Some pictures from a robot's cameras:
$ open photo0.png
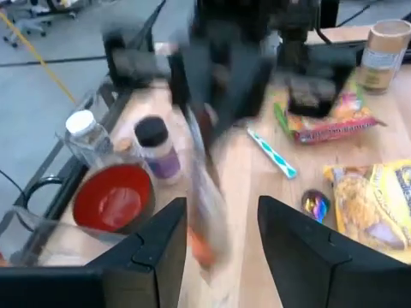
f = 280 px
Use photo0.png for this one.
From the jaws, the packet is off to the right as seen in the photo.
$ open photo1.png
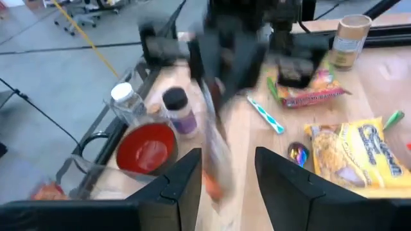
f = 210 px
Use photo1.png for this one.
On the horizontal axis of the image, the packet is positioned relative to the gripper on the right.
